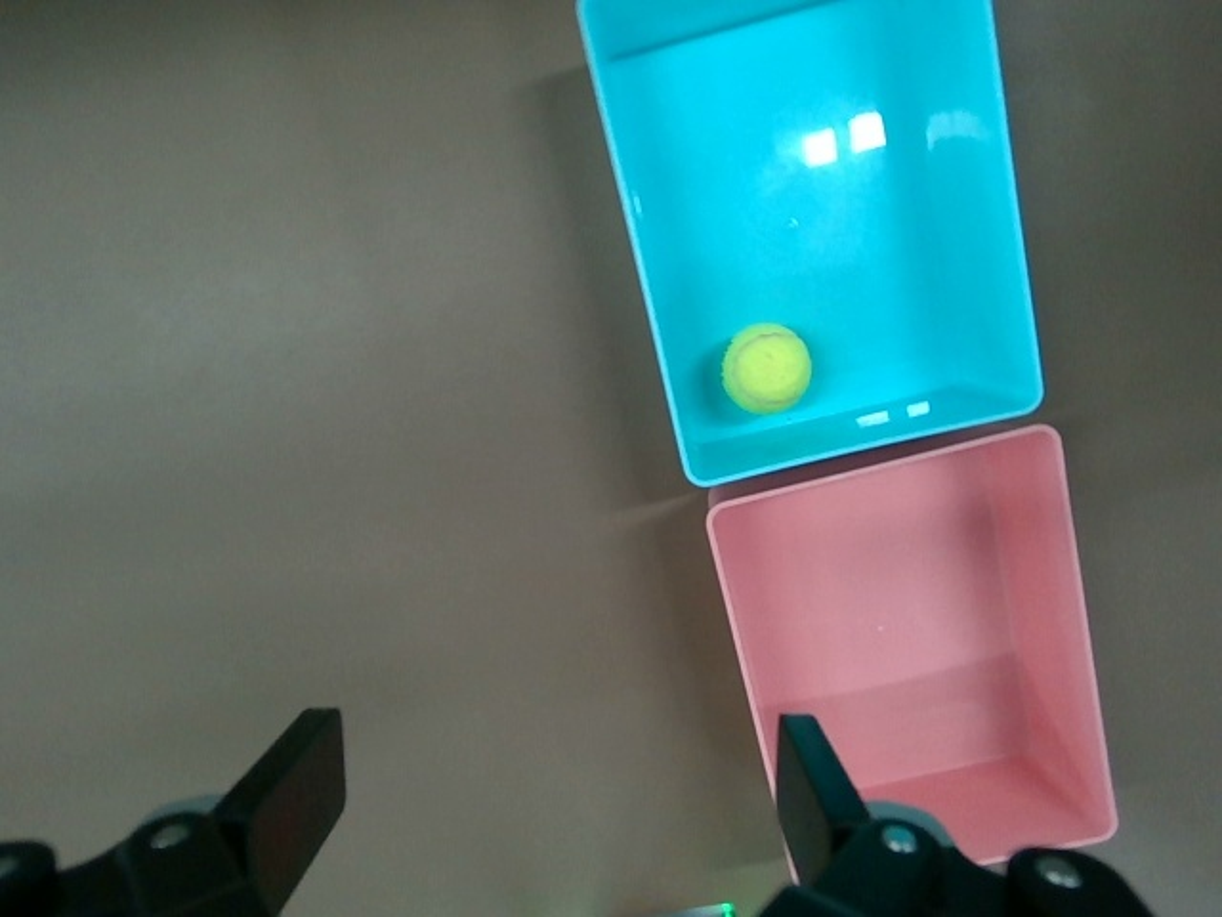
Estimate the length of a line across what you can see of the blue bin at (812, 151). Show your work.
True size ≈ 25.9 cm
Opposite edges: (634, 245), (1010, 160)
Size in pixels = √((1010 − 634)² + (245 − 160)²) = 385 px
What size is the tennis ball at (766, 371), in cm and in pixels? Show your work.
True size ≈ 6.4 cm
Opposite edges: (766, 323), (766, 413)
Size in pixels = 413 − 323 = 90 px
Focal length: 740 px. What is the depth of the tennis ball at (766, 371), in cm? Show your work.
Depth = focal length × true size ÷ size in pixels = 740 × 6.4 ÷ 90 = 52.6 cm
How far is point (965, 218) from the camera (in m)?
0.518
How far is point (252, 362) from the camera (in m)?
0.594
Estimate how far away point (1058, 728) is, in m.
0.586
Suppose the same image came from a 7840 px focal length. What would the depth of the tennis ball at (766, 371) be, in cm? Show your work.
Depth = focal length × true size ÷ size in pixels = 7840 × 6.4 ÷ 90 = 557.5 cm
